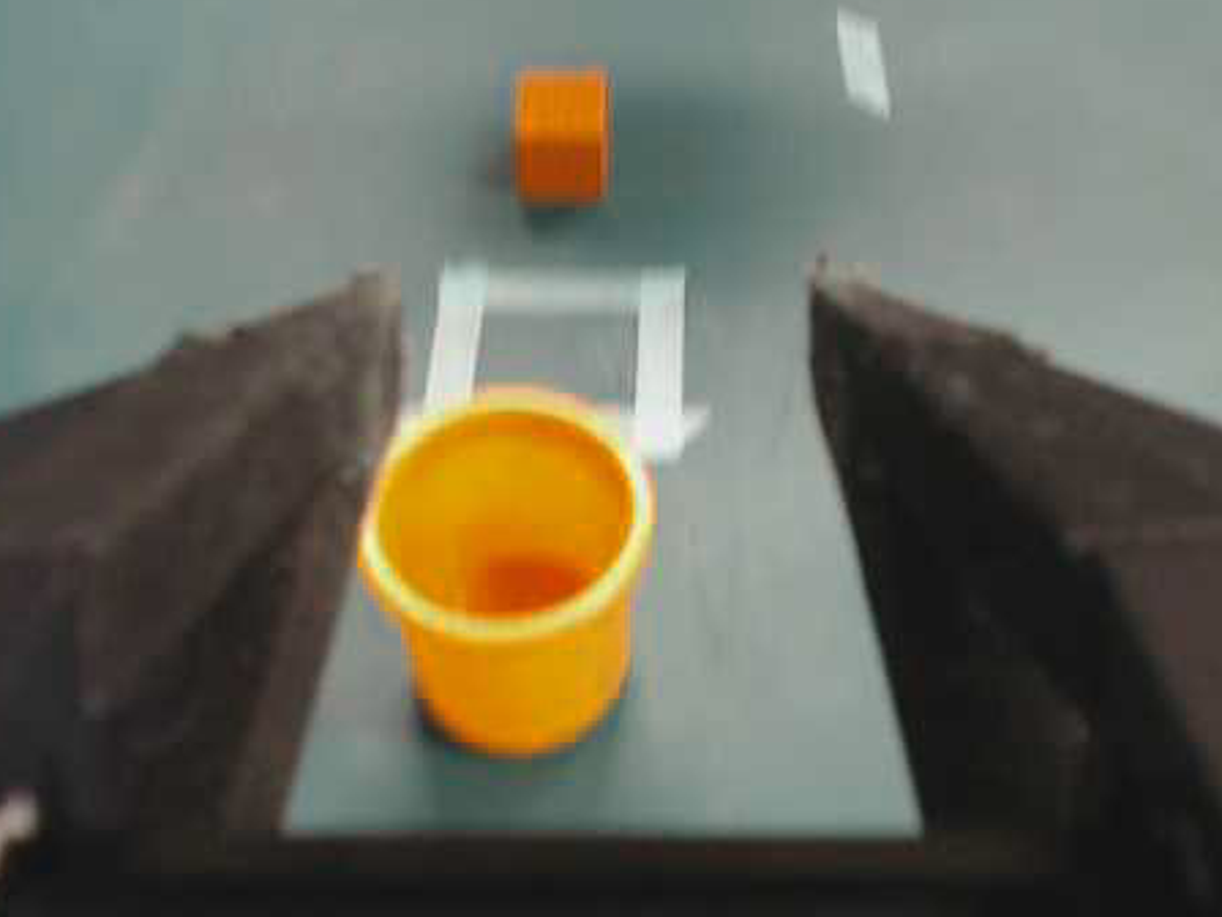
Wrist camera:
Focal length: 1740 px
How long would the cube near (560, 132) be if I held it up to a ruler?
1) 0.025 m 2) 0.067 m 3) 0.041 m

3

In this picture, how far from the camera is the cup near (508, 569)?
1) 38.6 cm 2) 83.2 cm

1

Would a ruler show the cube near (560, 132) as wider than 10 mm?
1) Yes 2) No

1

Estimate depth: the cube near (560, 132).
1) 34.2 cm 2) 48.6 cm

2

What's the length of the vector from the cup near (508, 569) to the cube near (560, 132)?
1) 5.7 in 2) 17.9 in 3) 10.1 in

1

